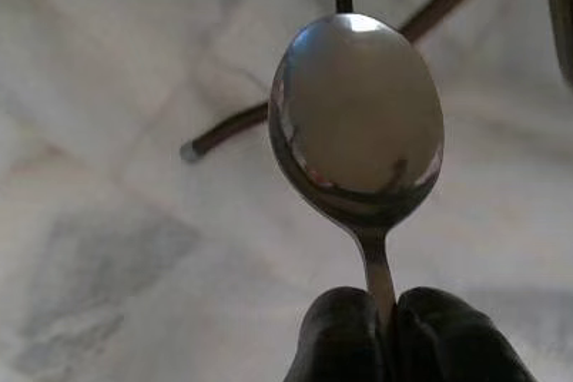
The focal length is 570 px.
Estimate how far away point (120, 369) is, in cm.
66.5
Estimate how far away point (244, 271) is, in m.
0.688
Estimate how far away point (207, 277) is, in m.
0.687
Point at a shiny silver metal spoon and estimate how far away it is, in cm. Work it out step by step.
Location: (355, 113)
Endpoints: (308, 202), (441, 116)
Size in pixels = sqrt((441 - 308)^2 + (202 - 116)^2) = 158 px
Physical size ≈ 3.4 cm
Distance from the camera = focal length * physical size / size in pixels = 570 * 3.4 / 158 = 12.3 cm
